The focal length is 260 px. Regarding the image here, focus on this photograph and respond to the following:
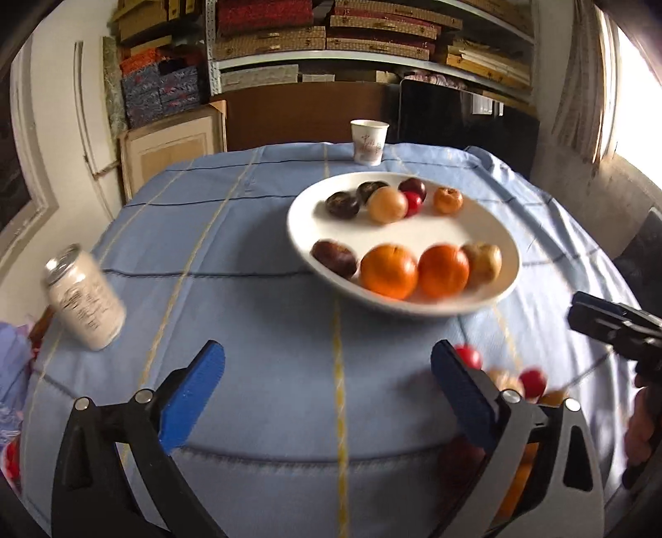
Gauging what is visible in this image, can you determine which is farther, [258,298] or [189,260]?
[189,260]

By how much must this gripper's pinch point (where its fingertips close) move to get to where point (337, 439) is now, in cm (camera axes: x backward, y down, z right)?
(-0.7, 7.1, 0.7)

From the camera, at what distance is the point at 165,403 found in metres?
0.062

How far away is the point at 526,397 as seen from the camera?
131mm

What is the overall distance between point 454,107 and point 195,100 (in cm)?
136.0

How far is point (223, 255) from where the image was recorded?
0.870ft

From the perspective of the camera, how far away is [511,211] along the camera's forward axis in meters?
0.360

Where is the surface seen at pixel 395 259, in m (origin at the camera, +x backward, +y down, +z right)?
(-0.184, -0.010, 0.051)

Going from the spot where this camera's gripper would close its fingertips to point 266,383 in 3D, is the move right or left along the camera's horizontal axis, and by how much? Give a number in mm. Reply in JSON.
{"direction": "left", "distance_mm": 43}

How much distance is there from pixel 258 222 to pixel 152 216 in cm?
19.4

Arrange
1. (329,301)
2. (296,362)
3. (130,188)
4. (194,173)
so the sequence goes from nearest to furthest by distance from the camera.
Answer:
1. (296,362)
2. (329,301)
3. (194,173)
4. (130,188)

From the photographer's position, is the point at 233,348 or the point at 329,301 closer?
the point at 233,348

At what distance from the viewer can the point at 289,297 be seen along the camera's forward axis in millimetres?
223

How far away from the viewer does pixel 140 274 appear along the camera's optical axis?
24.1cm

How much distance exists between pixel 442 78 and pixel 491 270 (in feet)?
4.745

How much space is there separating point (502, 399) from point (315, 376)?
13.1cm

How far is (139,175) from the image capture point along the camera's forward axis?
104.1cm

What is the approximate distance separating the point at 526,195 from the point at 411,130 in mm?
863

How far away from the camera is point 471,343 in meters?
0.184

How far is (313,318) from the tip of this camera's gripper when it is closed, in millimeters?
78

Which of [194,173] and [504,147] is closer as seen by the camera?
[194,173]

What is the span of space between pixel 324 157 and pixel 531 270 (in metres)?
0.438

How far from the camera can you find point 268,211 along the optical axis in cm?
33.2

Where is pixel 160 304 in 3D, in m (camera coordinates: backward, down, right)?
(-0.211, 0.032, -0.165)

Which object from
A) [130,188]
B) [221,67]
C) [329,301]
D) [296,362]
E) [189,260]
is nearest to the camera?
[296,362]

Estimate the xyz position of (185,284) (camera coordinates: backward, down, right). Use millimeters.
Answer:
(-232, 12, -145)

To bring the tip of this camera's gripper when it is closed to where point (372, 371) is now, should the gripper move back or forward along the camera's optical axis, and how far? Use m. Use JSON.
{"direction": "forward", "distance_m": 0.042}
